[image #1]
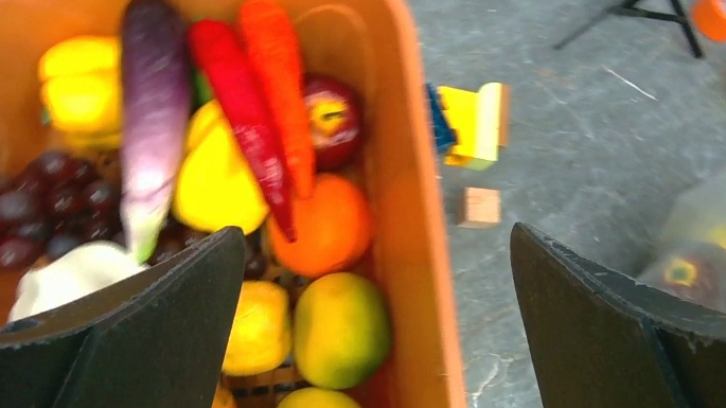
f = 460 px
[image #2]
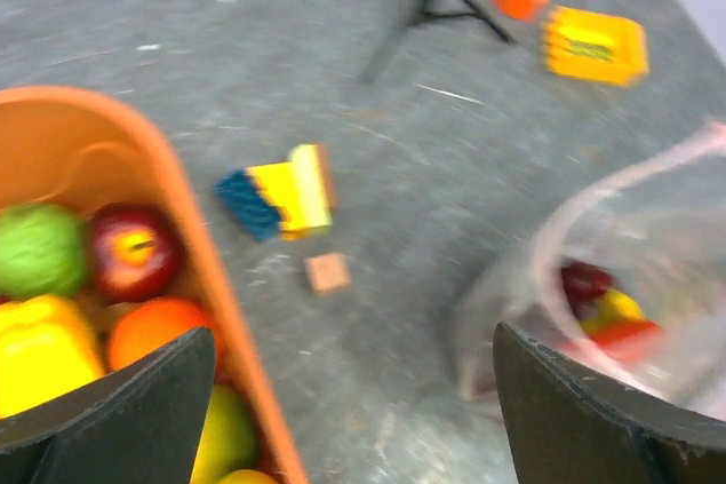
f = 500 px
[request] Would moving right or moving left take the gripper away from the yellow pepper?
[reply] Right.
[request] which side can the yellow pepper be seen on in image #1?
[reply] Left.
